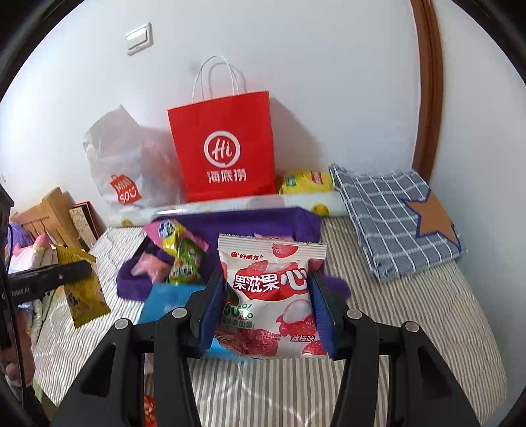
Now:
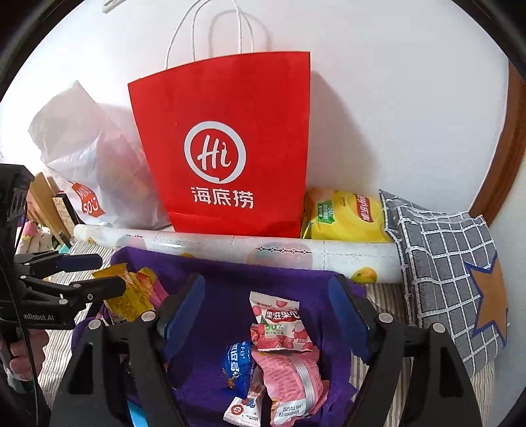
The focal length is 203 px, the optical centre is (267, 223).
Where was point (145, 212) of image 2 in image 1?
[171, 195]
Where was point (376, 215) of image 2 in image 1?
[326, 180]
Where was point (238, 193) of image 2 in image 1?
[237, 171]
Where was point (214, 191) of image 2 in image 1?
[222, 172]
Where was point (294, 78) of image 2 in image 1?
[261, 105]
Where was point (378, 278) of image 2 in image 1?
[329, 210]
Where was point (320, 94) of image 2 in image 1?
[279, 111]
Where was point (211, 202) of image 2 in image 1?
[220, 179]
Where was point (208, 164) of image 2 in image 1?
[218, 156]
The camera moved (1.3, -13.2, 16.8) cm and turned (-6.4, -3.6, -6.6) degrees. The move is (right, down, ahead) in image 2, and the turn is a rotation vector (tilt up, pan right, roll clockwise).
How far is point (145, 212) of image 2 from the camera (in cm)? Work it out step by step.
In image 1: (171, 195)
Lens distortion: too large to triangulate
Depth: about 31.7 cm
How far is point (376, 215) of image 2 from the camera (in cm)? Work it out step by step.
In image 1: (326, 180)
Lens distortion: too large to triangulate
Depth: about 30.8 cm
